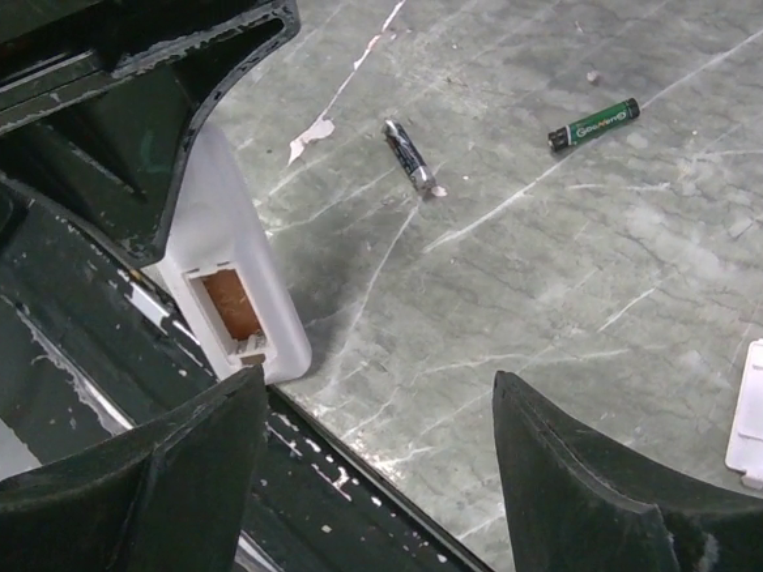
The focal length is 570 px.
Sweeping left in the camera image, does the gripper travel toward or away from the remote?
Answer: toward
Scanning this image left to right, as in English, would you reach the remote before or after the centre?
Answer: before
